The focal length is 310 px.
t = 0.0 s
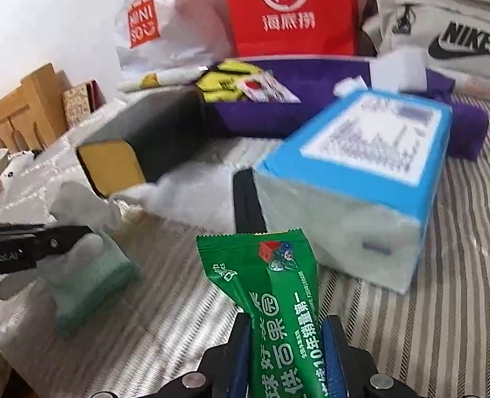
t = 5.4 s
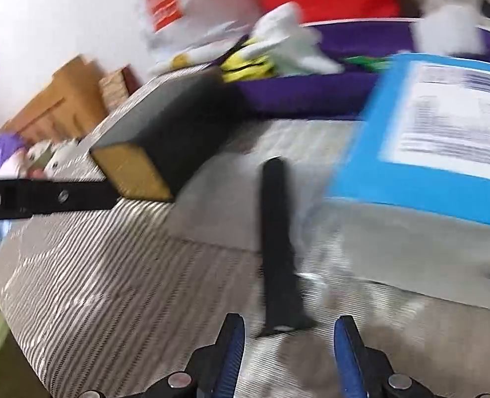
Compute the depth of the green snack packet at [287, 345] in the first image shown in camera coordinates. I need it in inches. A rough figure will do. 4
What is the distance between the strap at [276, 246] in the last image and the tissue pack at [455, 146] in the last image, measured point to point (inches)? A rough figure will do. 4
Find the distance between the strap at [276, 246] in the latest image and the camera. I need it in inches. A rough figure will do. 7
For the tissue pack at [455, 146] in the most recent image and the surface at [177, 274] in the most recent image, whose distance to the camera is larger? surface at [177, 274] in the most recent image
